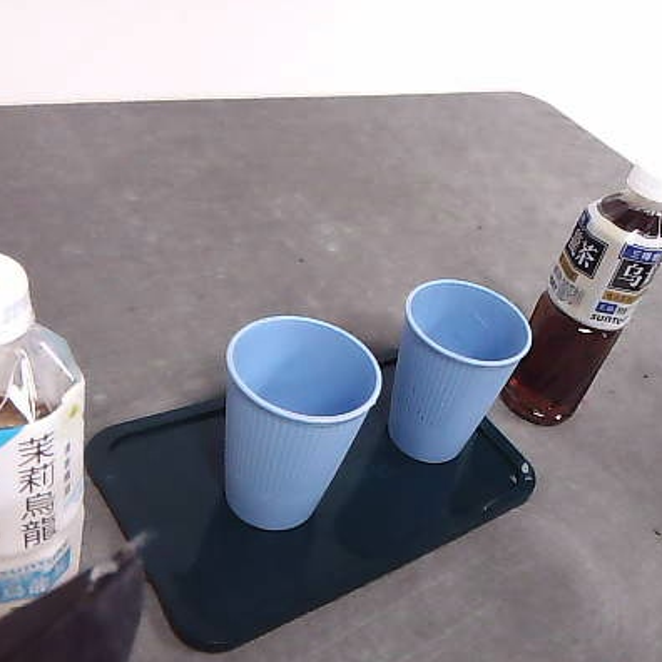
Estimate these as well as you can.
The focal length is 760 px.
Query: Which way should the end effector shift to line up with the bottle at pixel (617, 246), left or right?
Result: right
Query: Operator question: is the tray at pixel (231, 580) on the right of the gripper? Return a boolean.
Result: false
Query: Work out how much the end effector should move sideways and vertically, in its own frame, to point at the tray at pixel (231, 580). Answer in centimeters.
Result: left: 10.9 centimeters, down: 17.7 centimeters
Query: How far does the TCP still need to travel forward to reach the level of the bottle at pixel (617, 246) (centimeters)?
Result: 39.3 centimeters
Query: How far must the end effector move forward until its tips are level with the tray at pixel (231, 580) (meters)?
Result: 0.251 meters
